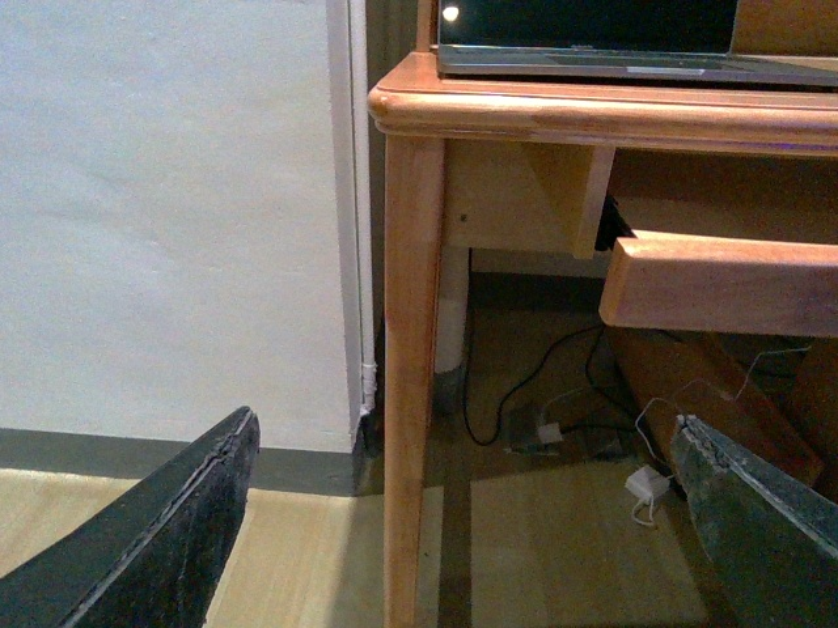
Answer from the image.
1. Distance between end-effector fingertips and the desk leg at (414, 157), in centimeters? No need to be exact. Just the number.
27
